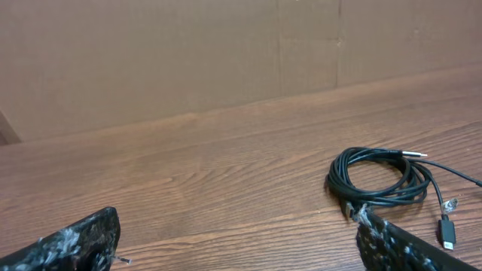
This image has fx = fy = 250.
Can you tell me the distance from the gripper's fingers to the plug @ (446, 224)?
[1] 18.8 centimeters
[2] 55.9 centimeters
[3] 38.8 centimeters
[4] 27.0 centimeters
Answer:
[4] 27.0 centimeters
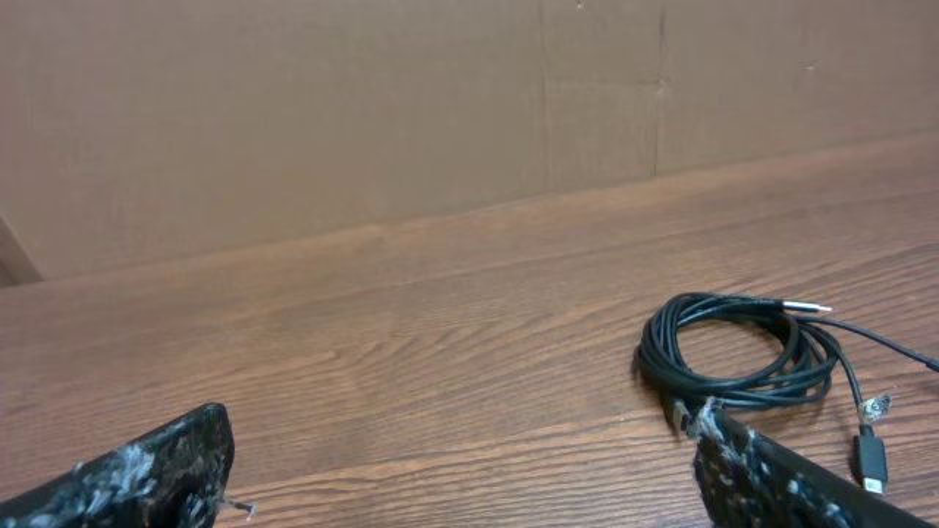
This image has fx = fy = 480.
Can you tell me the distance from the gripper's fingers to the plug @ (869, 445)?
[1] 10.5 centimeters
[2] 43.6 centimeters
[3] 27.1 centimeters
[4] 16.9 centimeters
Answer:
[3] 27.1 centimeters
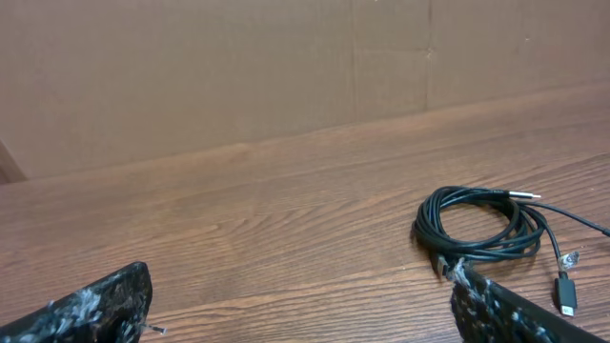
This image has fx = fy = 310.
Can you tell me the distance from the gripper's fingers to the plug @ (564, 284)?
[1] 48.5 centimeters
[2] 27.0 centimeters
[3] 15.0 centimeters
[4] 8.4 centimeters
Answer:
[2] 27.0 centimeters
